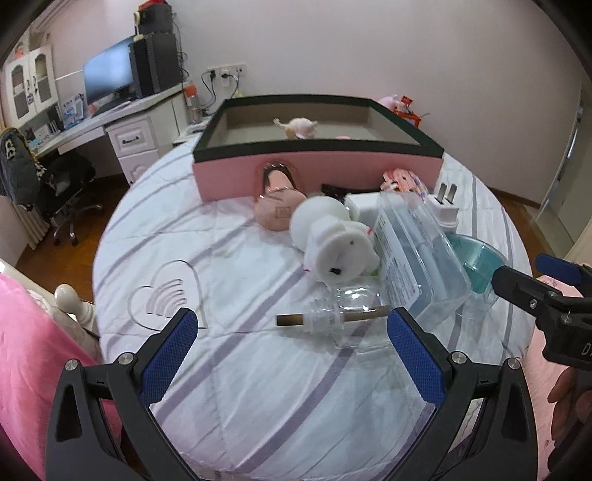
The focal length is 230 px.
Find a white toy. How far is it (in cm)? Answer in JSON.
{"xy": [337, 246], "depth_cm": 13.1}
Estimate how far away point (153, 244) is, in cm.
18.0
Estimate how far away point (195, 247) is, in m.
0.179
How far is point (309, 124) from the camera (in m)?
0.273
